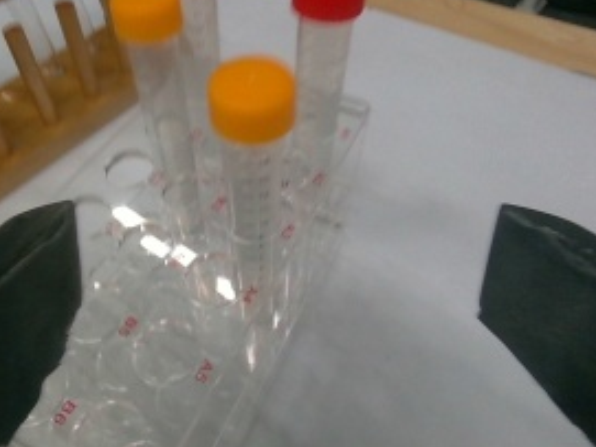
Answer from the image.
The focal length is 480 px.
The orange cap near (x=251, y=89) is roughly 2 cm across.
